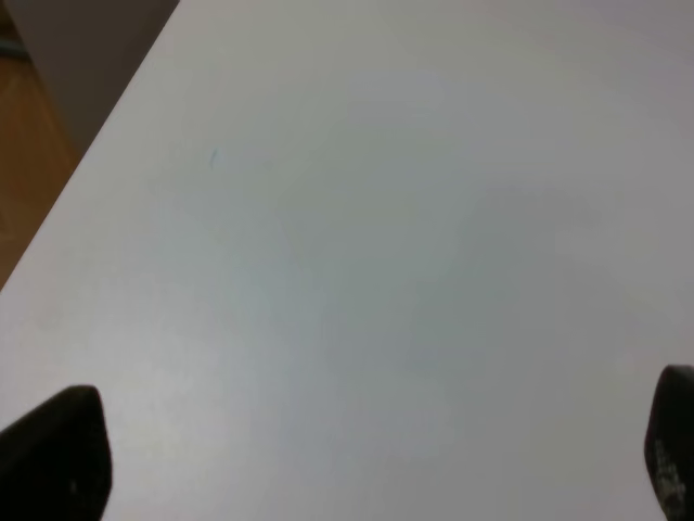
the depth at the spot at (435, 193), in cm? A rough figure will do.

The spot at (435, 193) sits about 44 cm away.

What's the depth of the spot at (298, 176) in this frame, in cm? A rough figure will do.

I'd say 44 cm.

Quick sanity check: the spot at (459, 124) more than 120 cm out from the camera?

no

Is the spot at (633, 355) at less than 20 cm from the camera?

no

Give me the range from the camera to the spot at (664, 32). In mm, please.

542 mm.

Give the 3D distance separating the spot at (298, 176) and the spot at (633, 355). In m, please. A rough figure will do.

Around 0.24 m.

